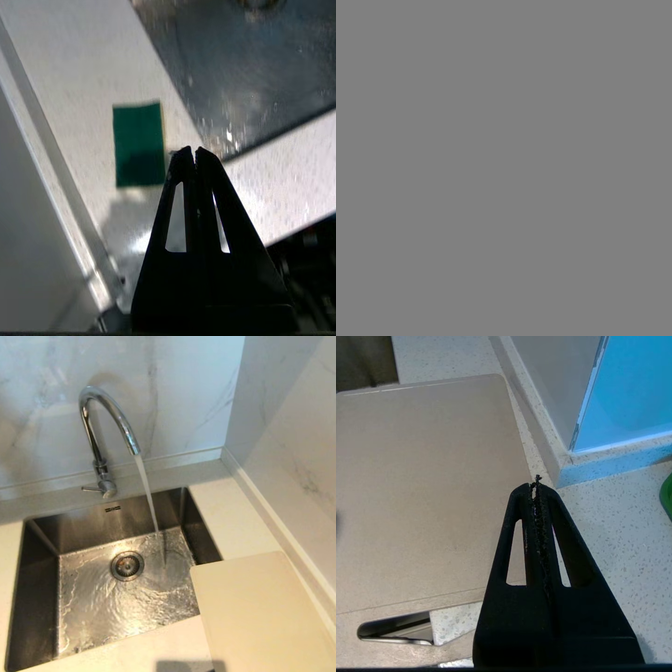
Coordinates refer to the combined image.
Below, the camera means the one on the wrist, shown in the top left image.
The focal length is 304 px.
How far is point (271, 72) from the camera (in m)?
0.583
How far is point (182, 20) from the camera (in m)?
0.612
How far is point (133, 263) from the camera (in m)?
0.335
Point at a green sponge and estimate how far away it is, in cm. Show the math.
Location: (138, 142)
Edge pixels: (137, 106), (141, 185)
Apparent size = sqrt((141 - 137)**2 + (185 - 106)**2) = 79 px
Physical size ~ 8.7 cm
Distance = focal length * physical size / apparent size = 304 * 8.7 / 79 = 33.5 cm
